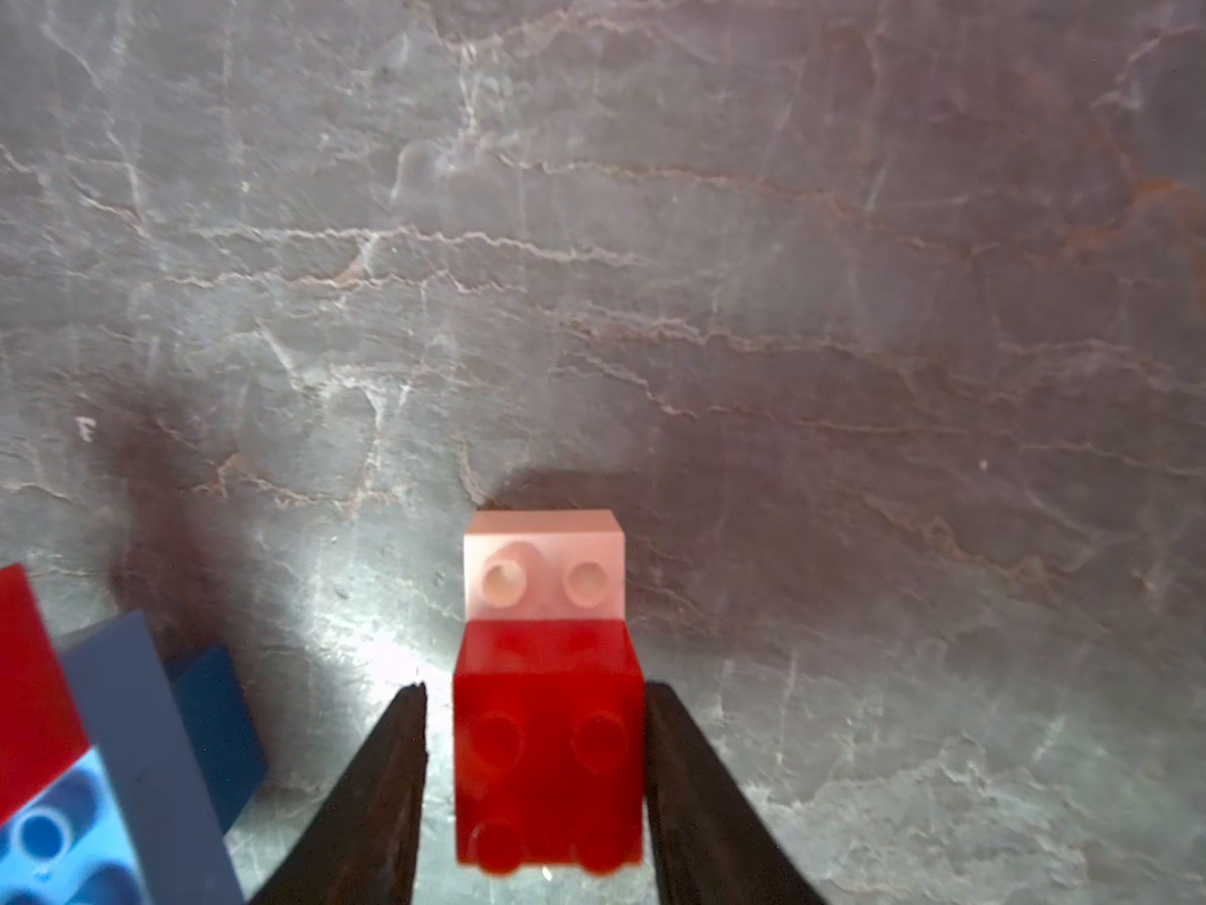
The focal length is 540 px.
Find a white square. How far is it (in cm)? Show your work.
Pixel: (543, 559)
Edge pixels: (464, 565), (623, 565)
Apparent size = 623 - 464 = 159 px
True size ≈ 3.0 cm
Distance = focal length × true size / apparent size = 540 × 3.0 / 159 = 10.2 cm
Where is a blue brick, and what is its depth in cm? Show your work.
Pixel: (207, 689)
Edge pixels: (193, 654), (247, 802)
Apparent size = √((247 - 193)² + (802 - 654)²) = 158 px
True size ≈ 3.4 cm
Distance = focal length × true size / apparent size = 540 × 3.4 / 158 = 11.6 cm
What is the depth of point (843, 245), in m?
0.12
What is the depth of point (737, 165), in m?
0.12
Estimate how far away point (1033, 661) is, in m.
0.13
